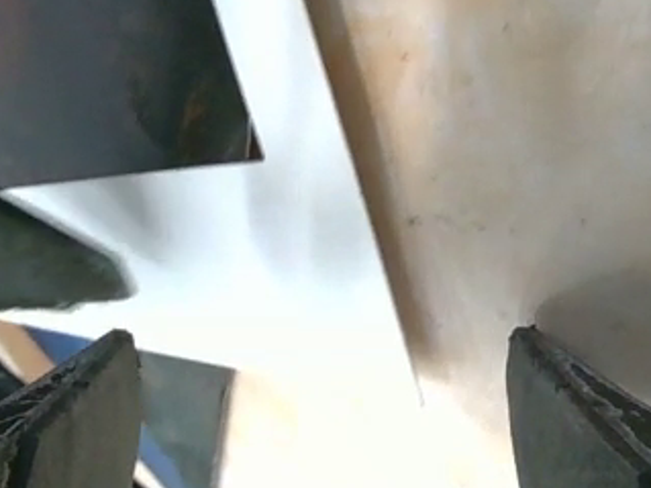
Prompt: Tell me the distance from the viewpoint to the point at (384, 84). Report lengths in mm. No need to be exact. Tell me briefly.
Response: It's about 150 millimeters away.

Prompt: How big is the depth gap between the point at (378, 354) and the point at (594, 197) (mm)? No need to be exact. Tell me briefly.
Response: The point at (378, 354) is farther by 53 millimeters.

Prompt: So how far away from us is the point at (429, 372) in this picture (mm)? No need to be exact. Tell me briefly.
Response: Its depth is about 171 millimeters.

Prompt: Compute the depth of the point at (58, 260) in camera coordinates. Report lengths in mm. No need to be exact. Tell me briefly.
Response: Approximately 208 millimeters.

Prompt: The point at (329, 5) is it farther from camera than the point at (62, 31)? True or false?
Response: False.

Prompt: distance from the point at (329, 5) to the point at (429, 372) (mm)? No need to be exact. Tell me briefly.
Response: Around 72 millimeters.

